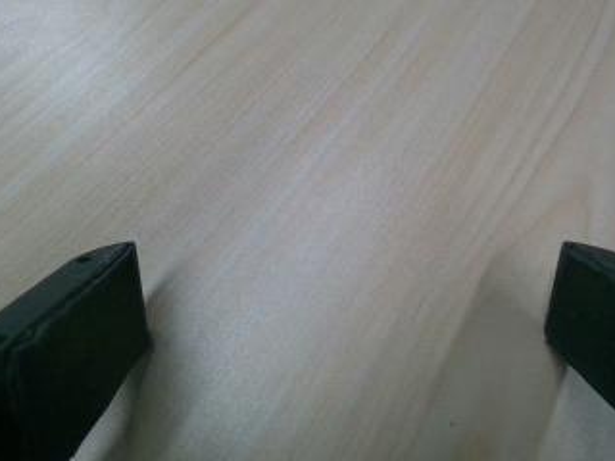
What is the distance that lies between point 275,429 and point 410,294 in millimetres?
45

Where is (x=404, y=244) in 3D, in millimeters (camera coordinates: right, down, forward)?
(26, 4, 111)

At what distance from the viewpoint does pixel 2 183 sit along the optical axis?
0.117 metres

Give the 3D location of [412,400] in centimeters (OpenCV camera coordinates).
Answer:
(2.3, 3.8, 9.3)

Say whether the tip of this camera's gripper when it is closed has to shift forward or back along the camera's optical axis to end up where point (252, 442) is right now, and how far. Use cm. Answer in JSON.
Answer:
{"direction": "back", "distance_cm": 2.5}

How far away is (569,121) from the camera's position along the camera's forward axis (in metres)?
0.130

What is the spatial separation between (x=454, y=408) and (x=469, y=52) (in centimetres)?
11.6

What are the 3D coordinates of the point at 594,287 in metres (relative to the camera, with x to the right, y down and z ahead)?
(0.049, 0.010, 0.071)

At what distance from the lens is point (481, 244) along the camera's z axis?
111 mm

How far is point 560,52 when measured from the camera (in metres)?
0.144

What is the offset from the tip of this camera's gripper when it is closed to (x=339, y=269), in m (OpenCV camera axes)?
(-0.001, 0.003, -0.006)

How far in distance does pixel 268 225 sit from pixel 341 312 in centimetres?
3.0

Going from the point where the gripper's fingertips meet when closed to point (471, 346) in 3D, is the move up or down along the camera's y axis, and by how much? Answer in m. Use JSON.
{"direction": "down", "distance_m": 0.020}

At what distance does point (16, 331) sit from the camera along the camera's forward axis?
5.4 cm

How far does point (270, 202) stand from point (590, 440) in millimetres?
93

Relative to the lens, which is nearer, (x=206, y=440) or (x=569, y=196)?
(x=206, y=440)

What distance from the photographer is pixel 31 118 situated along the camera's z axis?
128 millimetres

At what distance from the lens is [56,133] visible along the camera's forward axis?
0.412 ft

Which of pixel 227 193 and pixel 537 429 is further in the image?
pixel 227 193

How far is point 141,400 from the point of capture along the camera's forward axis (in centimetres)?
9.2

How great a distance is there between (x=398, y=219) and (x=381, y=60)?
0.202 feet

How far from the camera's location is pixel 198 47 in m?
0.144

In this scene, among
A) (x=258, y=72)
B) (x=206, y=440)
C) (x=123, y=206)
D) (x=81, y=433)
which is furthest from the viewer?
(x=258, y=72)

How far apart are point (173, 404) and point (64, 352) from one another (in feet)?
0.127

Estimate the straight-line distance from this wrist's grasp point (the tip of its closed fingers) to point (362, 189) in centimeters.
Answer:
2.1

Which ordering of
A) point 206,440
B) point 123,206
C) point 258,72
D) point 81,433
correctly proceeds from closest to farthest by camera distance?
point 81,433 → point 206,440 → point 123,206 → point 258,72

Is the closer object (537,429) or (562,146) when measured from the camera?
(537,429)
